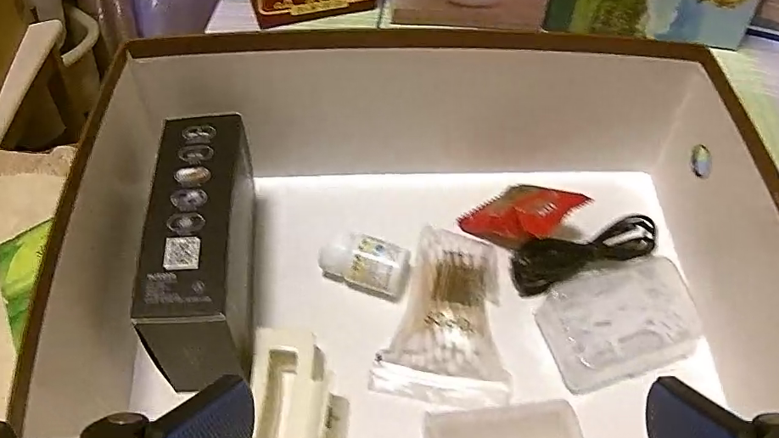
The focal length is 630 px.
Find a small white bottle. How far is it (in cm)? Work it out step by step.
Position in the image: (360, 263)
Endpoints: (322, 248), (406, 278)
Span in pixels = sqrt((406 - 322)^2 + (278 - 248)^2) = 89 px
Physical span: about 5.1 cm
Distance from the camera = focal length * physical span / span in pixels = 630 * 5.1 / 89 = 36.1 cm
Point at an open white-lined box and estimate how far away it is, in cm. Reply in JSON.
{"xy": [763, 165], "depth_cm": 30.0}
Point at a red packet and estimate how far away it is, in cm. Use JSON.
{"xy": [523, 209], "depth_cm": 35.4}
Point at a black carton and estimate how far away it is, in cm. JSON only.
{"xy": [196, 242], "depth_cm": 27.2}
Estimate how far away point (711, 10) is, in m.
0.522
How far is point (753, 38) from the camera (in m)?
0.583
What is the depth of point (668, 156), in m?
0.407
